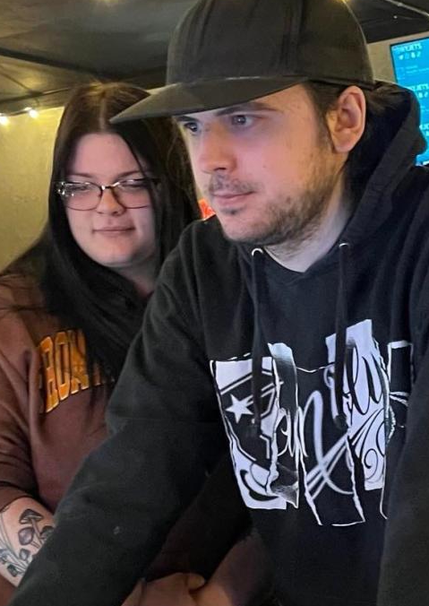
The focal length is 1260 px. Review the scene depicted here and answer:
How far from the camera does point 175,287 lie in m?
1.42

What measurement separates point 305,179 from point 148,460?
35 cm

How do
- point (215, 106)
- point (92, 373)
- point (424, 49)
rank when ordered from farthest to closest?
1. point (424, 49)
2. point (92, 373)
3. point (215, 106)

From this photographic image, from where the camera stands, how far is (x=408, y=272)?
1.17 metres

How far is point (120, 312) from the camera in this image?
5.74ft

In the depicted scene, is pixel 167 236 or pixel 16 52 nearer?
pixel 167 236

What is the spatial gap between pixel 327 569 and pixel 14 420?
0.61 meters

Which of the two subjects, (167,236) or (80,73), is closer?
(167,236)

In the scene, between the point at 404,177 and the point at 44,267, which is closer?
the point at 404,177

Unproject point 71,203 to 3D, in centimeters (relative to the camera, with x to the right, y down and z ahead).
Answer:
(-20, -14, 175)

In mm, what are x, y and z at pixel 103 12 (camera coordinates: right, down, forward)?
(-549, -1428, 6349)

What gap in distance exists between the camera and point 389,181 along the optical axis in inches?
47.7

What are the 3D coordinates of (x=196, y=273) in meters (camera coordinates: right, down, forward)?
(-0.02, -0.03, 1.39)

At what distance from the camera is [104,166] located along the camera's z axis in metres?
1.73

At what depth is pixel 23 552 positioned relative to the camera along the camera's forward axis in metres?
1.59

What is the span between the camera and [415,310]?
114 centimetres

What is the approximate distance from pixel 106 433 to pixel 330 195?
543 millimetres

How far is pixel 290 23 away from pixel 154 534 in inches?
21.6

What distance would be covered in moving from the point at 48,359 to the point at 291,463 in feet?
1.74

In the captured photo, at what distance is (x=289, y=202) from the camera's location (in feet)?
4.00

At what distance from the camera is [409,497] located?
1.00 m

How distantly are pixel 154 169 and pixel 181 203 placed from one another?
0.19 feet

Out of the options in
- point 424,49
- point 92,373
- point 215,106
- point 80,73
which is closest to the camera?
point 215,106
